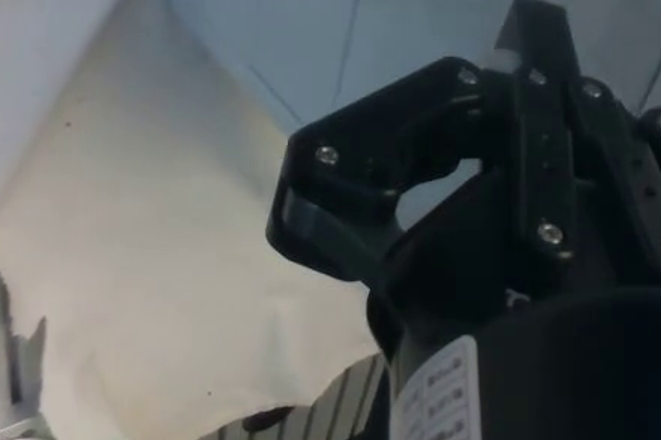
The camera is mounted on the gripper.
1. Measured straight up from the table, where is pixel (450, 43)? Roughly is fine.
Approximately 236 millimetres.
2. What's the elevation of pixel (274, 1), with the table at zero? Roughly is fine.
Approximately 109 millimetres.
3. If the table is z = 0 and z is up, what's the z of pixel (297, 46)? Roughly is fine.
Approximately 133 millimetres.
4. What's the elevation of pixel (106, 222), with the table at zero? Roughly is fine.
Approximately 0 millimetres.
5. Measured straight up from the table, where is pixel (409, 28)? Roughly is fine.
Approximately 211 millimetres.
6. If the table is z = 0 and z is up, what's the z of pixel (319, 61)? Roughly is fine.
Approximately 153 millimetres.
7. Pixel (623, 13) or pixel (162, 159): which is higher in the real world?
Pixel (623, 13).
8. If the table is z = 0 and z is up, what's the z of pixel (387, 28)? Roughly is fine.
Approximately 197 millimetres.
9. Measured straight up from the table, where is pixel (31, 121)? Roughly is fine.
Approximately 19 millimetres.
